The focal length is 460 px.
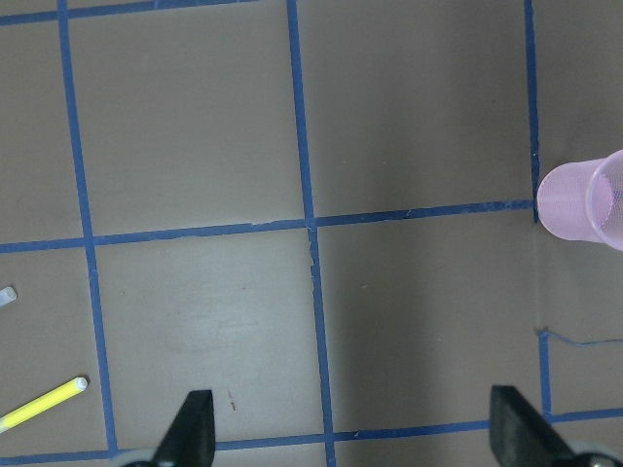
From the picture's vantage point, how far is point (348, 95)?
1.517 ft

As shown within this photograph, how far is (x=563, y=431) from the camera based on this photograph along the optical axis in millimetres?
498

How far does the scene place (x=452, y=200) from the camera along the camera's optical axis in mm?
476

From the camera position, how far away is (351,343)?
0.499m

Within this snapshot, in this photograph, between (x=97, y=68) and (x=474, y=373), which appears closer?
(x=97, y=68)

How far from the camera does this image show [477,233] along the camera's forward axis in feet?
1.574

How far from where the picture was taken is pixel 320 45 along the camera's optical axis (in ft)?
1.495

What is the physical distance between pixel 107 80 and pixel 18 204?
16.4 cm

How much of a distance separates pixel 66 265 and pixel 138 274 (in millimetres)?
79

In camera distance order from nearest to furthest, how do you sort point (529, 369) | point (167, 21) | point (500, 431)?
point (500, 431), point (167, 21), point (529, 369)

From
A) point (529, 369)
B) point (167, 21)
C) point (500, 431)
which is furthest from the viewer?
point (529, 369)

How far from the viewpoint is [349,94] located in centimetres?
46.2

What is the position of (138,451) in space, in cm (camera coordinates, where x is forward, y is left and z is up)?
(51.9, 20.7, -25.0)

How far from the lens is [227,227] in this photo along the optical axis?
483 mm

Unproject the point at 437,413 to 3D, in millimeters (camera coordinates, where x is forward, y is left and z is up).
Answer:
(508, -132, -202)

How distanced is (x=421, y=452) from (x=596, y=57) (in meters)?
0.458

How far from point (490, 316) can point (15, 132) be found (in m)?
0.538

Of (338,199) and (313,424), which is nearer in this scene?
(338,199)

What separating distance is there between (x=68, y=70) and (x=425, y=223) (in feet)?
1.312

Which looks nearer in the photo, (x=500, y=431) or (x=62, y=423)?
(x=500, y=431)

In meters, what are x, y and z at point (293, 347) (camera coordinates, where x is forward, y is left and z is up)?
(0.500, 0.028, -0.126)

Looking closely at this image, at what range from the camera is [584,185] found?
0.382 m

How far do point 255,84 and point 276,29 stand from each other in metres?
0.057
